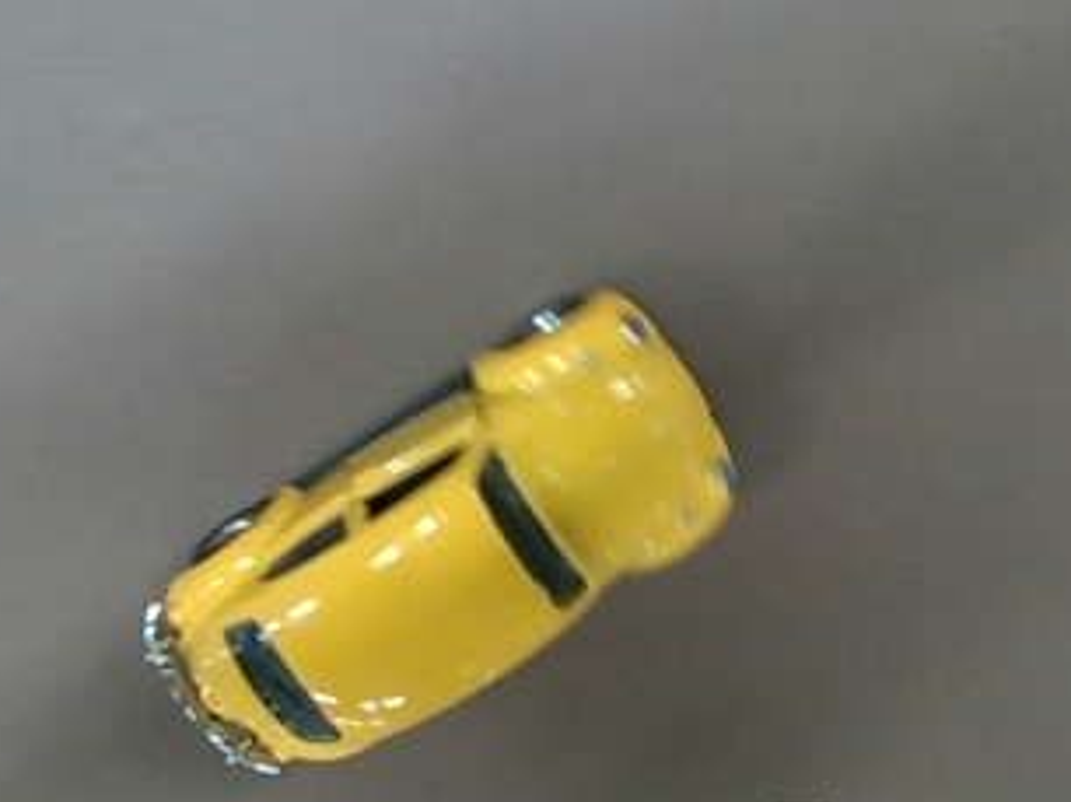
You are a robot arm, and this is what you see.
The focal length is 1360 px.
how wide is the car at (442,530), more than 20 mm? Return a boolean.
true

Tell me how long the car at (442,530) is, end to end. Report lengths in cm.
11.2 cm

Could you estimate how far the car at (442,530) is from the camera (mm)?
224 mm

